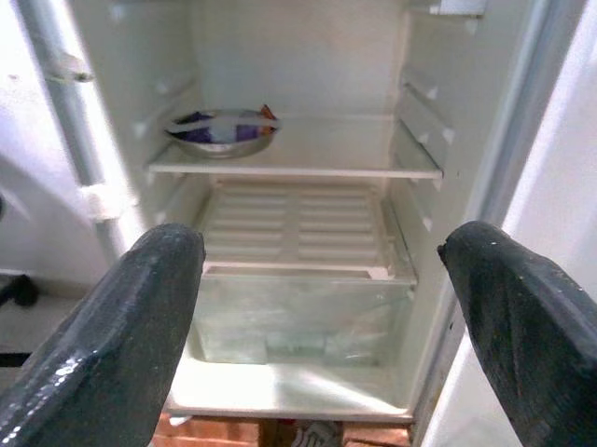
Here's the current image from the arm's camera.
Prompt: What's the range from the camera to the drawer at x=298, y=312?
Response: About 641 millimetres from the camera.

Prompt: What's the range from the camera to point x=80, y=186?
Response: About 407 millimetres from the camera.

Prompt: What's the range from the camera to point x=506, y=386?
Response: About 75 millimetres from the camera.

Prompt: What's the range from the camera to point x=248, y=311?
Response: About 641 millimetres from the camera.

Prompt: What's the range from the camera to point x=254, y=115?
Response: About 566 millimetres from the camera.

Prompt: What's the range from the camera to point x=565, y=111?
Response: About 288 millimetres from the camera.

